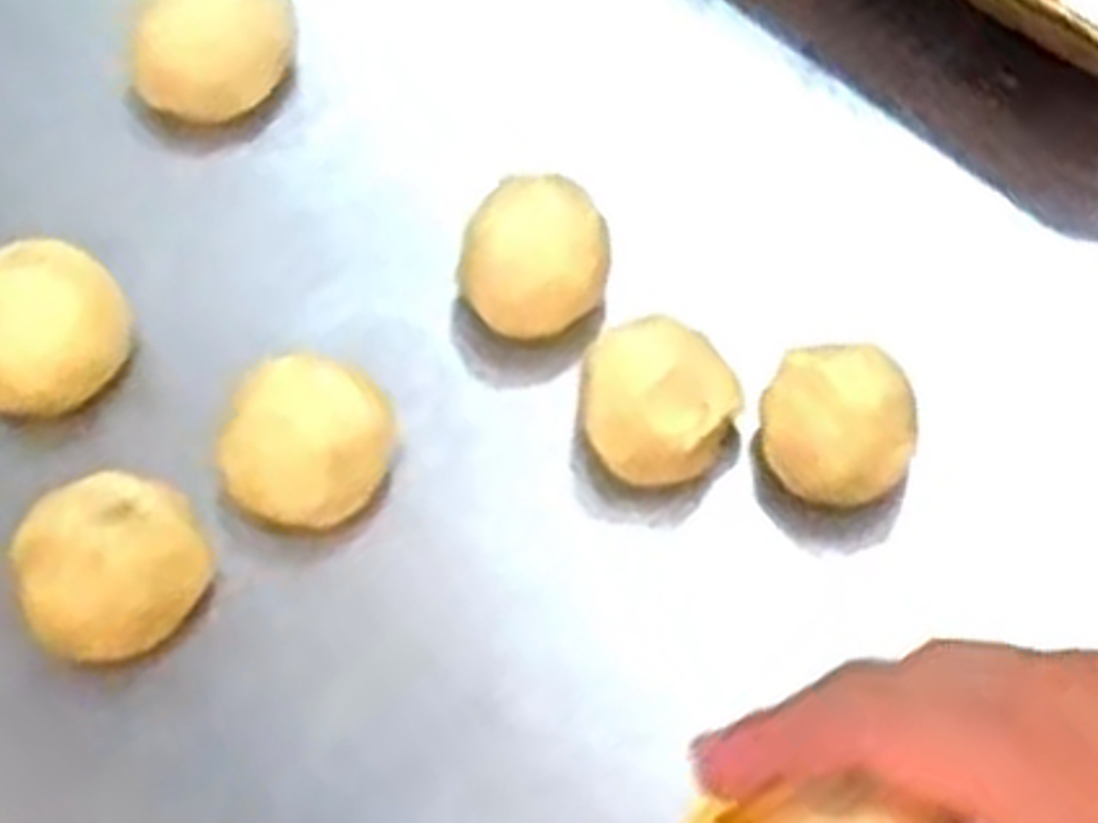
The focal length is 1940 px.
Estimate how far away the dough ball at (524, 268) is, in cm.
68.0
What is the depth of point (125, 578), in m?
0.61
